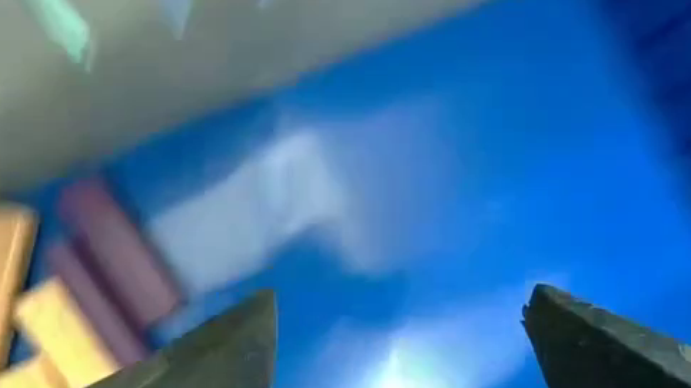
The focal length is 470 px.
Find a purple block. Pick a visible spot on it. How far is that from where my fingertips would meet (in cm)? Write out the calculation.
Where the fingertips would meet: pixel (410, 309), depth ~ 10.9 cm
Purple block: pixel (130, 271), depth ~ 22.0 cm
Forward = object depth - fingertip depth = 22.0 - 10.9 = 11.1 cm
Right of the fingertips ~ -12.2 cm
Down from the fingertips ~ 0.1 cm
Distance = sqrt(forward**2 + right**2 + down**2) = sqrt(11.1**2 + (-12.2)**2 + 0.1**2) = 16.5 cm
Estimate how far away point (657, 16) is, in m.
0.240
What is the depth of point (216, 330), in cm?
8.0
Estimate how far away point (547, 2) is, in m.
0.271
